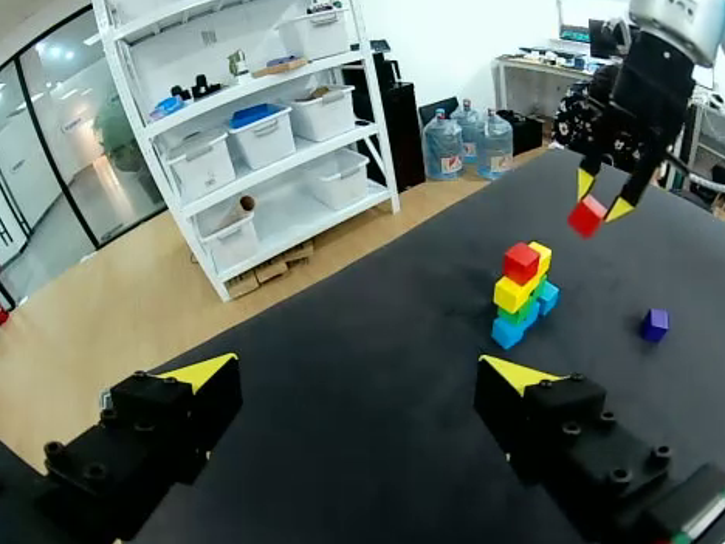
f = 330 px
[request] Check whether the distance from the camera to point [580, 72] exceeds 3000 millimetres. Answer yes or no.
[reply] no
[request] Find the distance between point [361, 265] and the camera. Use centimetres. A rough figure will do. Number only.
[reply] 53
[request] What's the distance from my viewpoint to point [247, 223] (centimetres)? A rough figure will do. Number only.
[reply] 148
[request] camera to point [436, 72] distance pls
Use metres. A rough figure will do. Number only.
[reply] 2.00
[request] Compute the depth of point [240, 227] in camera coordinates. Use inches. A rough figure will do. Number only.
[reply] 58
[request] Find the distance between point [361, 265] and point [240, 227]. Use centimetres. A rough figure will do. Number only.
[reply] 112
